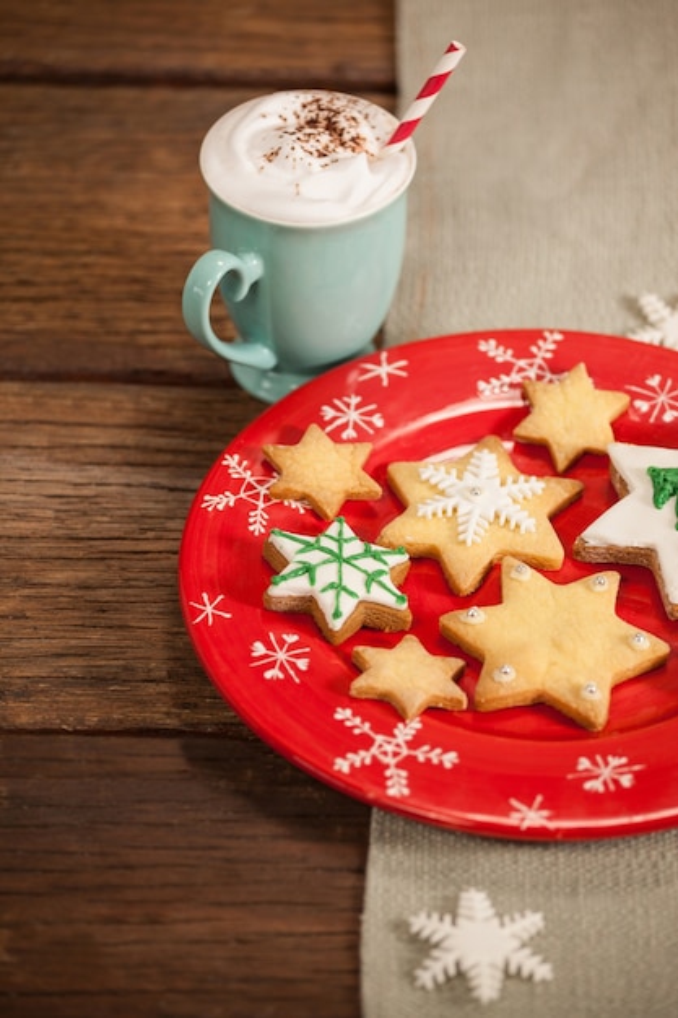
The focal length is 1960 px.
<question>Please estimate how far the hot chocolate in mug @ [299, 234] lies from the star-shaped cookie @ [553, 644]. (Unit: m) Number only.</question>
<answer>0.193</answer>
<question>How much distance separates the camera from the point at [47, 636], in m? Number only.</question>
<answer>0.740</answer>
<question>What is the direct line distance between the red and white striped straw @ [426, 96] and the cookie with green icing @ [337, 581], in m? Number only.</question>
<answer>0.200</answer>
<question>The red and white striped straw closer than 1 meter to the lens? Reply YES or NO.</question>
<answer>YES</answer>
<question>Estimate depth: the whipped cream. (Unit: m) Number only.</question>
<answer>0.767</answer>
<question>Could you work out the distance between the point at [47, 636] and the whipped cream @ [306, 158], in m? Number only.</question>
<answer>0.211</answer>
<question>how far away is the cookie with green icing @ [337, 581] from the camera in this shot
(Unit: m) Number only.</question>
<answer>0.702</answer>
<question>Which of the star-shaped cookie @ [553, 644] and the point at [641, 223] is the camera farther from?</question>
<answer>point at [641, 223]</answer>
